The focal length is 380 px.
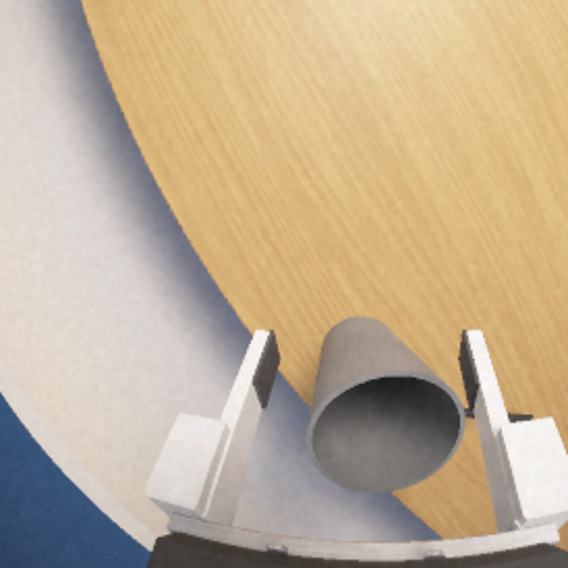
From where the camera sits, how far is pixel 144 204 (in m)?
0.448

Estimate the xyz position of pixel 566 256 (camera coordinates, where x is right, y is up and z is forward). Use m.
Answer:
(0.233, 0.013, 0.254)

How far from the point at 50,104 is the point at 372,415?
400mm

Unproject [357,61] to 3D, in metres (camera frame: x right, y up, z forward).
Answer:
(0.046, 0.154, 0.229)

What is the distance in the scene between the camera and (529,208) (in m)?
0.247

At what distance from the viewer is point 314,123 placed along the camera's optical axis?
0.798 feet

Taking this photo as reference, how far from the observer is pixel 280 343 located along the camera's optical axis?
0.287 meters

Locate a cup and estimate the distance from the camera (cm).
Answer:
(380,413), 25.0 cm

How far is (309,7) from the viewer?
0.723 ft

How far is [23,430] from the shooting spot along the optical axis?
1.197 m

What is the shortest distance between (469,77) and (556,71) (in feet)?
0.284

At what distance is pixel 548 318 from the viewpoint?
270 millimetres

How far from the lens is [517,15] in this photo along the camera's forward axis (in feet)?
0.669

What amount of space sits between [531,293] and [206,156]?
0.276 m
